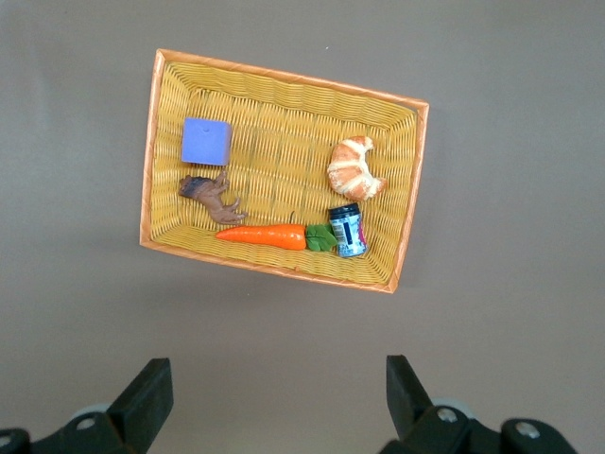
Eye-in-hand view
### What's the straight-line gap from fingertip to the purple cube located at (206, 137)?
It measures 41.7 centimeters.

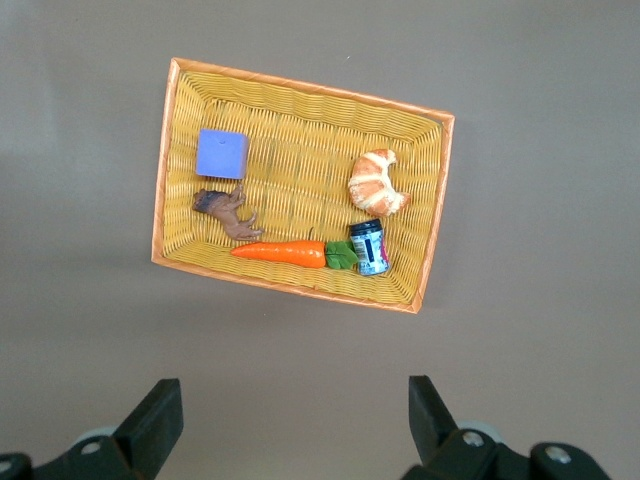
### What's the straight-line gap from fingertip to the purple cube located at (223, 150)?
It measures 41.9 centimeters.

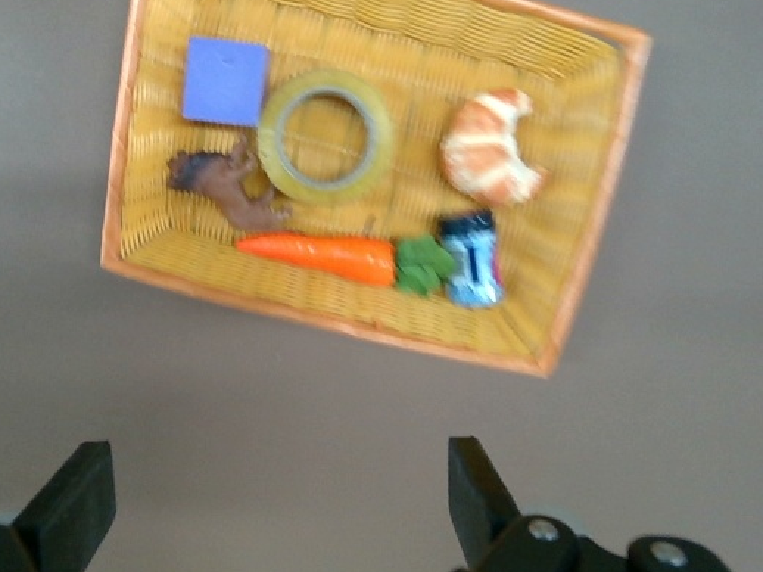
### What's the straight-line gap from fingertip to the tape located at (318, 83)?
It measures 35.8 centimeters.

